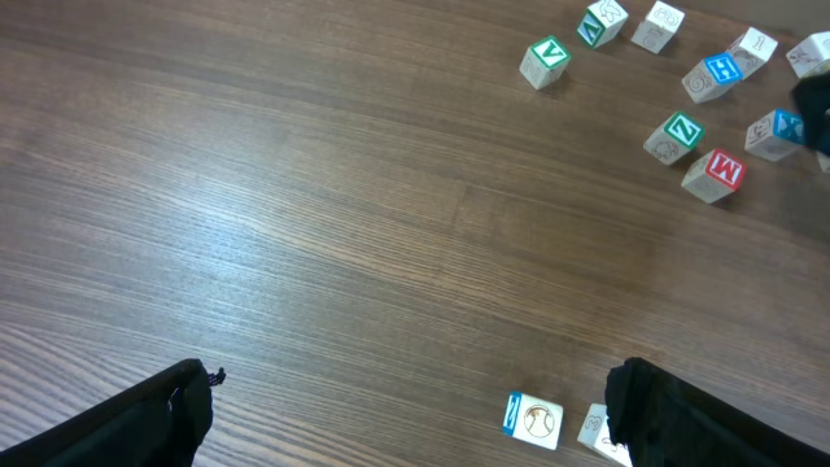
Input: In this wrist-cam shot, is the pale wooden cube near (532, 423) on the left or the right side of the fingers?
[A] right
[B] left
Output: [A]
Input: Quick sanity check: is the small wooden cube near (672, 140) closer than 20 centimeters to the end effector tips?
[A] No
[B] Yes
Output: [A]
Input: How far is the pale wooden cube near (532, 423) in front of your fingers, counting only the gripper's forward direction?
[A] 13 centimeters
[B] 21 centimeters
Output: [A]
